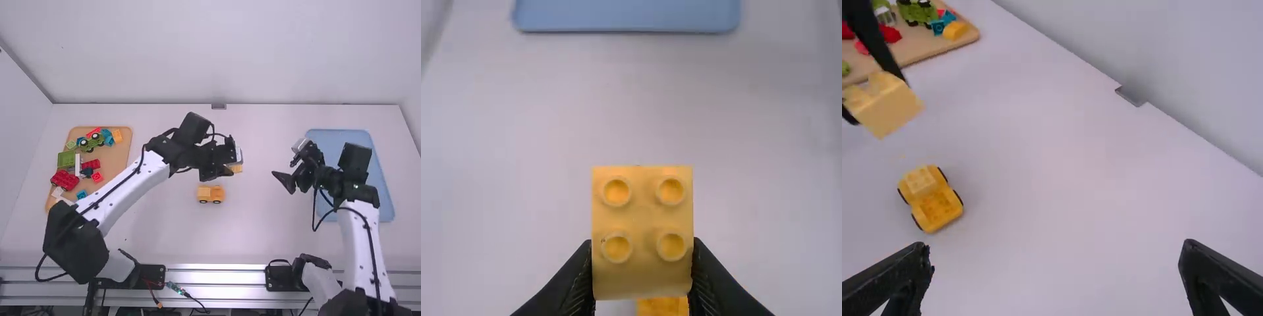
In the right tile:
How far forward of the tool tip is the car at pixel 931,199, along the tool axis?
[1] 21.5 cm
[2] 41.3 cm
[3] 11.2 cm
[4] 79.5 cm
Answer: 1
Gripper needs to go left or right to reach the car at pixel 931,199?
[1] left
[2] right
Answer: 1
